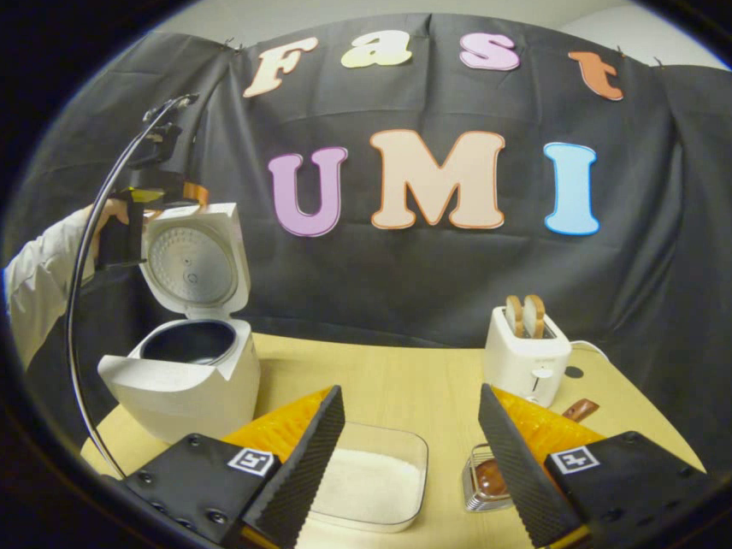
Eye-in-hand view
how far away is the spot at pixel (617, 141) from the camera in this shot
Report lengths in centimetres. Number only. 49
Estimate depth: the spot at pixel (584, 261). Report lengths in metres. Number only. 0.62
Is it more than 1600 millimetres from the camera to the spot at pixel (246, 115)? nope
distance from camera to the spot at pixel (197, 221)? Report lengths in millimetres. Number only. 408
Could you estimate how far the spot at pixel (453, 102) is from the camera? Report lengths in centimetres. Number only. 64
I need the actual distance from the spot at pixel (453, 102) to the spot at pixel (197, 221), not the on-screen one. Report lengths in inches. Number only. 30
